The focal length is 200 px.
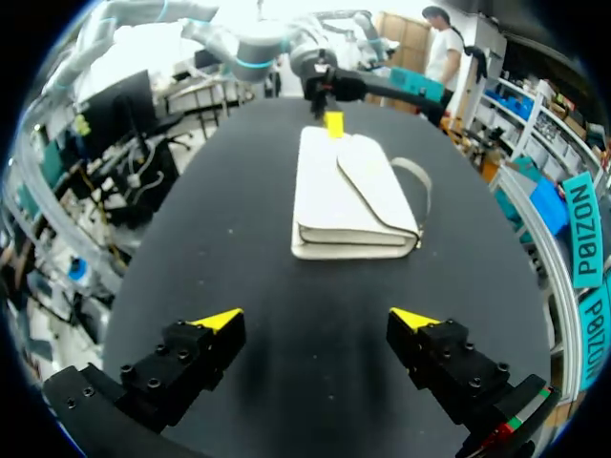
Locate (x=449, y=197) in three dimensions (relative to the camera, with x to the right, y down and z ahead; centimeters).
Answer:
(25.1, -7.5, 31.3)

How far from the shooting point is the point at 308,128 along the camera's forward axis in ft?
0.94

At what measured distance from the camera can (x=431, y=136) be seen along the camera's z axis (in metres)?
0.49

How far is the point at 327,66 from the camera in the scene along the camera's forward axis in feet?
0.89

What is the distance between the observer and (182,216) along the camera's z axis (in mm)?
248

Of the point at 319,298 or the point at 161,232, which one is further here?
the point at 161,232

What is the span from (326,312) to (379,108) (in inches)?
28.53

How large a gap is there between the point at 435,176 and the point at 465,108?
334.2 centimetres

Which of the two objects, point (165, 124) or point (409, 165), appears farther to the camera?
point (165, 124)

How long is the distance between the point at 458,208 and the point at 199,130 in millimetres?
2941

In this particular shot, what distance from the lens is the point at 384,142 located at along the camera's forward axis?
414 millimetres

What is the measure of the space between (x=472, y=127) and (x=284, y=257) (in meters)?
3.75

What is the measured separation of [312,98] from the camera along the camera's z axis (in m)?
0.30

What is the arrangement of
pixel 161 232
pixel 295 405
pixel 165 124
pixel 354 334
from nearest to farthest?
pixel 295 405
pixel 354 334
pixel 161 232
pixel 165 124

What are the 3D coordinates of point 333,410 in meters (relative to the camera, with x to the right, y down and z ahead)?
(0.016, 0.151, 0.127)

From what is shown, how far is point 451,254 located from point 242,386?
29.3cm

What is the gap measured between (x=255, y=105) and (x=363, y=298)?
0.66m

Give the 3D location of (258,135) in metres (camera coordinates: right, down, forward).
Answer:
(-0.126, -0.229, 0.402)

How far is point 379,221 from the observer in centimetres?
18.6

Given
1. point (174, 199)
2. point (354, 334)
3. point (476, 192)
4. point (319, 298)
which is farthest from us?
point (476, 192)

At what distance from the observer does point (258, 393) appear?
13.3cm

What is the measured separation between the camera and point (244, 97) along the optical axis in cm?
211.7

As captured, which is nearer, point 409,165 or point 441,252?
point 441,252
